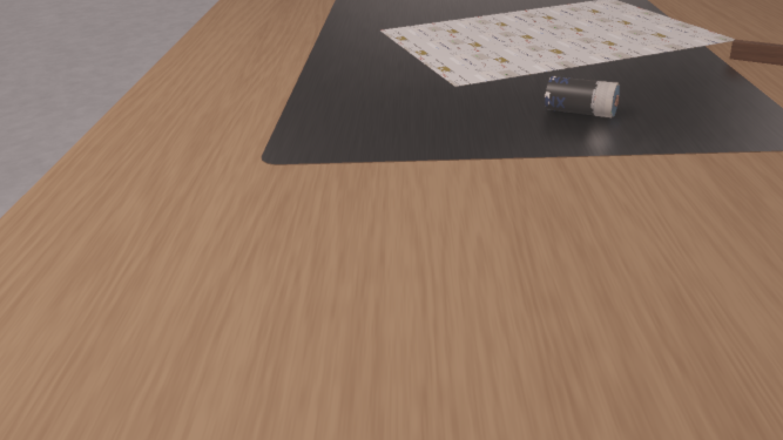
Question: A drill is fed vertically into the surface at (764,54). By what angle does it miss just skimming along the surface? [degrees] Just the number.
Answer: 0

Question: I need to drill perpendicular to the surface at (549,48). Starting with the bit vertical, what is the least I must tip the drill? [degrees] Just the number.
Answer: 0

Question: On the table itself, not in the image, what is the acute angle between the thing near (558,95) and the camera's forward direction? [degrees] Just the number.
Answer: 61

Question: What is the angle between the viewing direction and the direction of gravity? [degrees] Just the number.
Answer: 60

